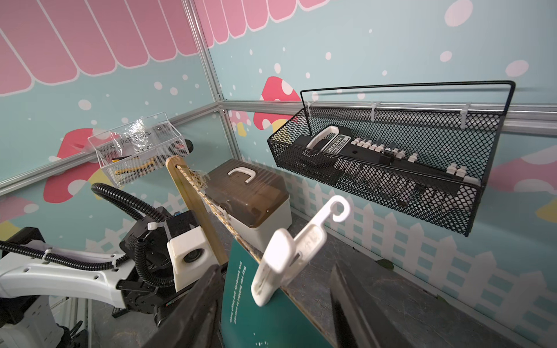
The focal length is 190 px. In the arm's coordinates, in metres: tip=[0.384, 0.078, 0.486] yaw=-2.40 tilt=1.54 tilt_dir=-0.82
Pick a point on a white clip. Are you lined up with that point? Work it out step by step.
White clip: at (465, 109)
Going straight down, the gripper lands at: (284, 281)
Error right in the image ≈ 0.284 m
Error up in the image ≈ 0.245 m
Image right, in the arm's axes = (cos(yaw), sin(yaw)) = (cos(-2.40), sin(-2.40)) = (-0.737, -0.675)
Image up, in the arm's axes = (-sin(yaw), cos(yaw)) = (0.675, -0.737)
Move = error right × image right + error up × image up = 0.284 × (-0.737, -0.675) + 0.245 × (0.675, -0.737) = (-0.044, -0.372) m
Goal = tip + move = (0.384, 0.078) + (-0.044, -0.372) = (0.340, -0.294) m
Distance to move = √((-0.044)² + (-0.372)²) = 0.375 m
Lined up (within 0.02 m)? 0.375 ≥ 0.02, so no
